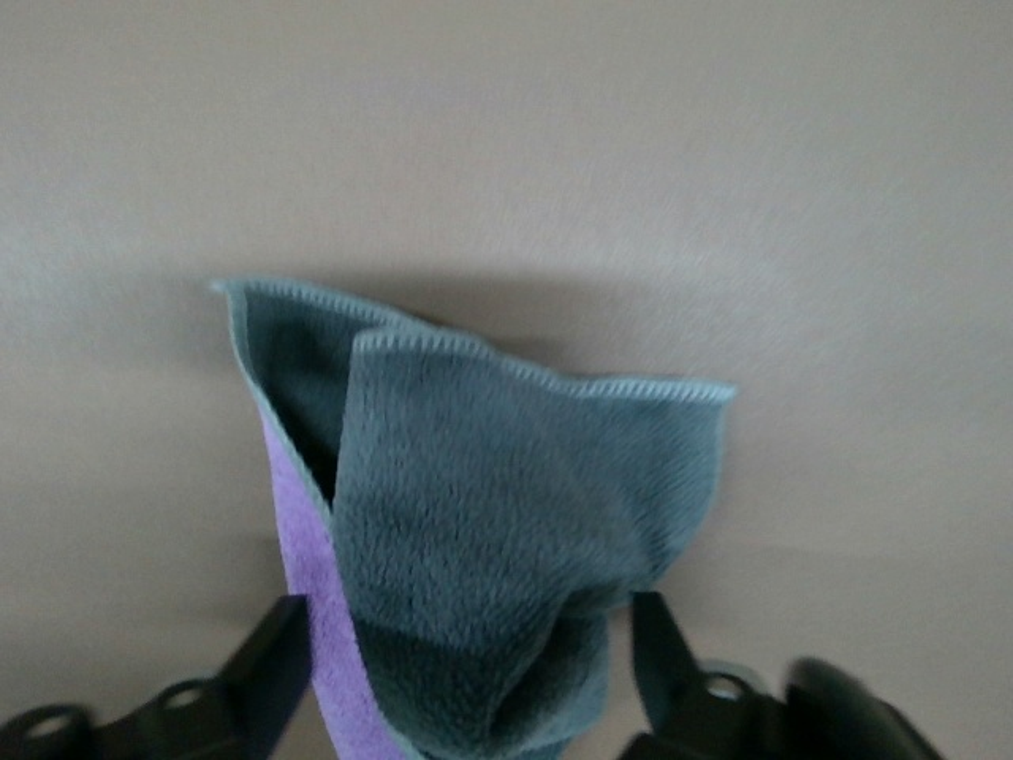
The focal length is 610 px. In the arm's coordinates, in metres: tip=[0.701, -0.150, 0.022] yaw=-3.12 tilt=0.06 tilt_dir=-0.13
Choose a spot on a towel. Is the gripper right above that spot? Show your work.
Towel: pixel (477, 499)
Spot straight below the gripper: (470, 605)
Offset right in the picture: about 0.005 m
Offset up in the picture: about 0.036 m
Picture right, in the arm's axes = (cos(yaw), sin(yaw)) = (cos(-3.12), sin(-3.12)) = (-1.000, -0.022)
Picture up, in the arm's axes = (-sin(yaw), cos(yaw)) = (0.022, -1.000)
Move = offset right * picture right + offset up * picture up = 0.005 * (-1.000, -0.022) + 0.036 * (0.022, -1.000) = (-0.004, -0.036) m
New position = tip + move = (0.701, -0.150) + (-0.004, -0.036) = (0.697, -0.186) m
Length of the move = sqrt((-0.004)^2 + (-0.036)^2) = 0.036 m
Lined up (within 0.02 m)? 0.036 >= 0.02, so no
